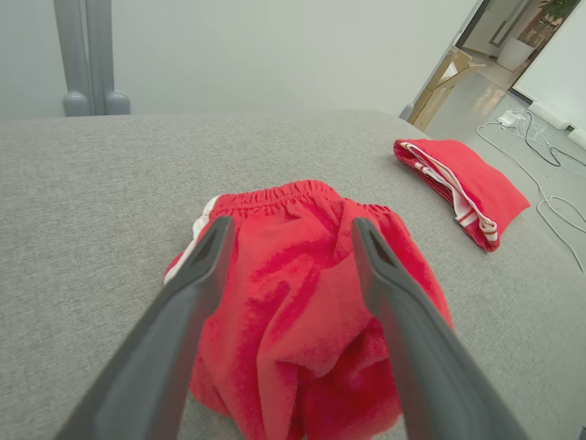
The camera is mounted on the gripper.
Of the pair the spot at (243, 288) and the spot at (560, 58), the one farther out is the spot at (560, 58).
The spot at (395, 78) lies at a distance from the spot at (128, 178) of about 36.6 in.
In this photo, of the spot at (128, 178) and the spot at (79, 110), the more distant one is the spot at (79, 110).
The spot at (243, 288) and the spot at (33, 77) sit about 22.4 in from each other.
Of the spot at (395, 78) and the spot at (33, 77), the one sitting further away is the spot at (395, 78).
